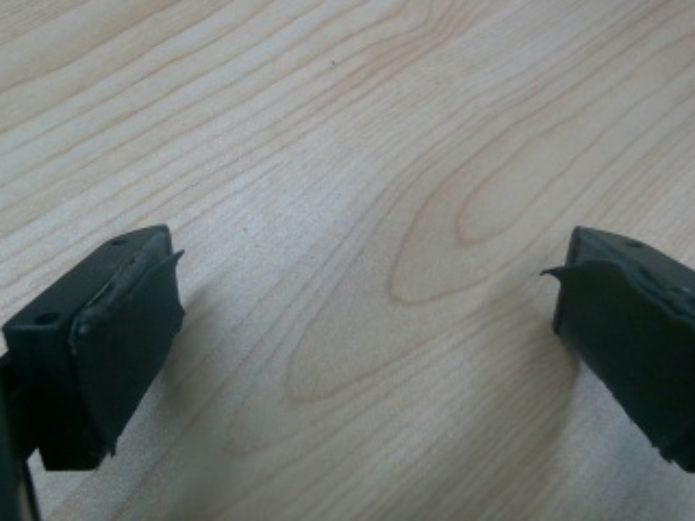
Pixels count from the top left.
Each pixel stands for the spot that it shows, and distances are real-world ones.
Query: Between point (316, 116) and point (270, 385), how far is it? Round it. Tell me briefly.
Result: roughly 7 centimetres
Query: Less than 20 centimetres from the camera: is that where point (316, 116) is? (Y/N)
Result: Y
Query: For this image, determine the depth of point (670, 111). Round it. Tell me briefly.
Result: Depth: 13 centimetres.
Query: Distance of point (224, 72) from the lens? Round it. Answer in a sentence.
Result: The camera is 13 centimetres from point (224, 72).
